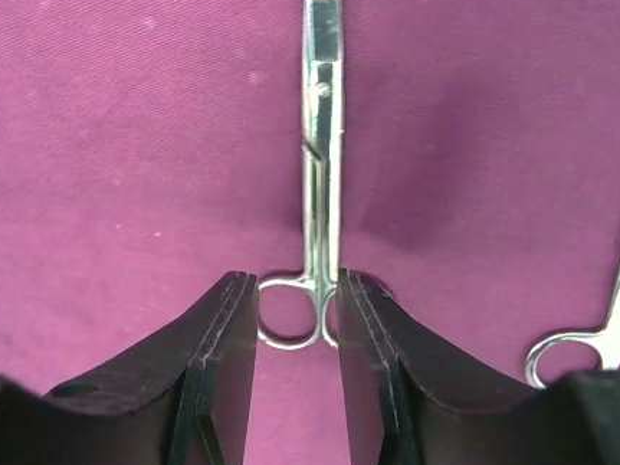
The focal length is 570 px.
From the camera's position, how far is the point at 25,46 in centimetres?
14.6

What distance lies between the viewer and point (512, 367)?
0.191 meters

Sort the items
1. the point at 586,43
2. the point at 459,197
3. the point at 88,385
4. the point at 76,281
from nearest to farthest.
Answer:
the point at 88,385, the point at 586,43, the point at 459,197, the point at 76,281

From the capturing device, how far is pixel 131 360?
0.086 meters

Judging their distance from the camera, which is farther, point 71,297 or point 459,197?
point 71,297

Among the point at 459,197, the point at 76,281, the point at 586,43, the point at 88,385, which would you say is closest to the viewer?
the point at 88,385

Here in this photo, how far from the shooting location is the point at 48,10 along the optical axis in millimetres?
141

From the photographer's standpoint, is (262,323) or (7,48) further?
(262,323)

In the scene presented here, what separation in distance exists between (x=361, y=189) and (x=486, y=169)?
35 millimetres

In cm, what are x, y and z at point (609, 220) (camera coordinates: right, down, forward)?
(8.5, -0.3, 16.2)

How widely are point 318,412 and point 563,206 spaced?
4.32 inches

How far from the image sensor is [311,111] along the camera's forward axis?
5.88 inches

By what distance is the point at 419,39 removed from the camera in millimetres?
139

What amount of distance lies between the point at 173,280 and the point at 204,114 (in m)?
0.057

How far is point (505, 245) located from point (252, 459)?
12.8 cm

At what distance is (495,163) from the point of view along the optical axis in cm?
15.5

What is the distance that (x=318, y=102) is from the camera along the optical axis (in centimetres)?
14.8

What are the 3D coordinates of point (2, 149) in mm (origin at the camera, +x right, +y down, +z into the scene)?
(-90, -24, 162)

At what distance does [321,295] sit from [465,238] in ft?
0.157

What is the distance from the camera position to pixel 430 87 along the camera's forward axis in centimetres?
14.5

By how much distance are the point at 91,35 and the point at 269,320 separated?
101 mm

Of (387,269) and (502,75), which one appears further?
(387,269)

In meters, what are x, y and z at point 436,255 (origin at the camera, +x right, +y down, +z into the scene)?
(0.038, 0.007, 0.171)
